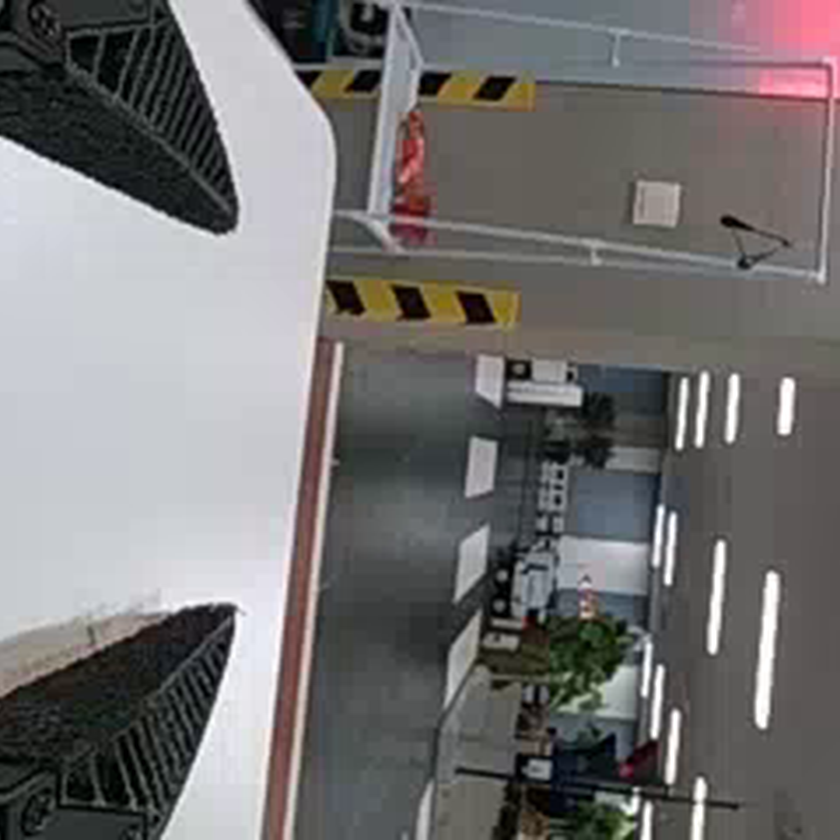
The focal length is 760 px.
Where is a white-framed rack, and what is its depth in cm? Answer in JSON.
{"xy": [372, 218], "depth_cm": 177.2}
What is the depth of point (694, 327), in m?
2.085
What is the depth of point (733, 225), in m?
2.025
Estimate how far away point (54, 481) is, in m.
0.332
